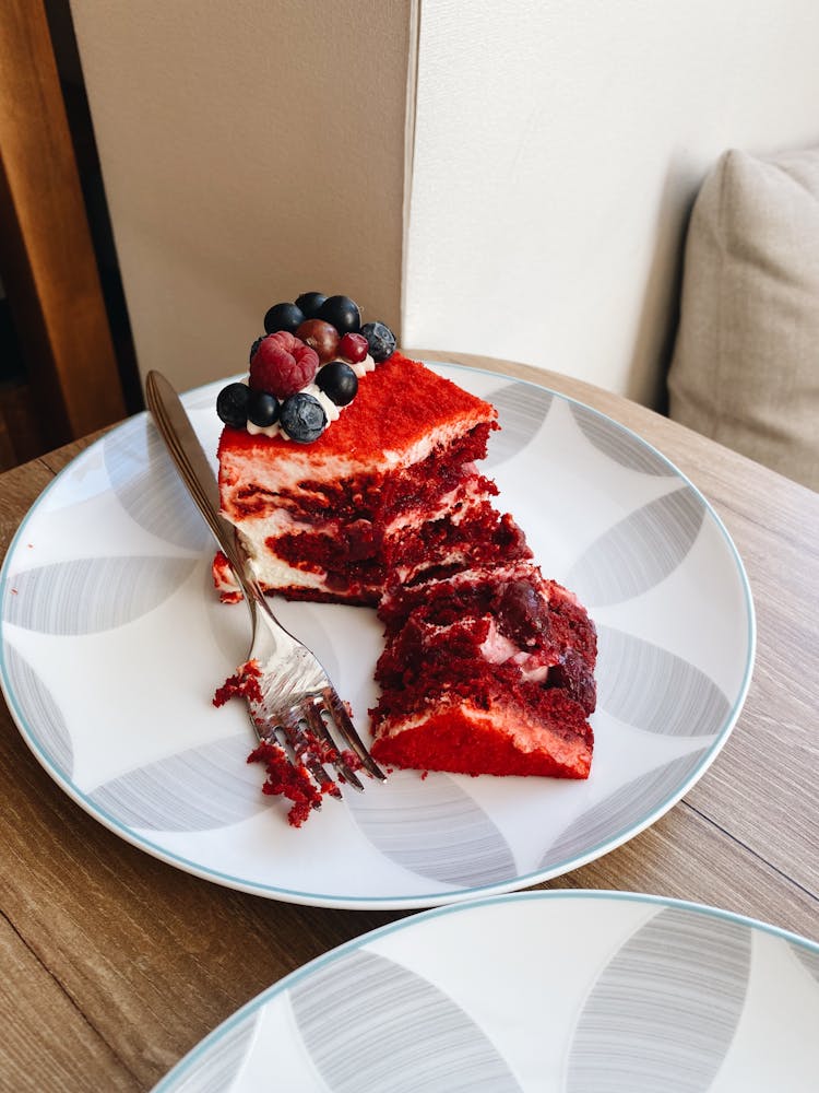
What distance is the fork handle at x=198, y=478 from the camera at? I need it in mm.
The depth is 508 millimeters.

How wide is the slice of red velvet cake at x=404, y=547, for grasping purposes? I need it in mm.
Close to 100 millimeters.

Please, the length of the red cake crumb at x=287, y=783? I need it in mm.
Around 25 millimeters, longest side.

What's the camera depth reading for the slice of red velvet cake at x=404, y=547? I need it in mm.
About 519 millimeters from the camera.

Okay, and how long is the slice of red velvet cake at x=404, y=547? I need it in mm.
I'd guess 186 millimeters.

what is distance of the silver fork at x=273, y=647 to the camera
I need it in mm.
Approximately 459 millimeters.

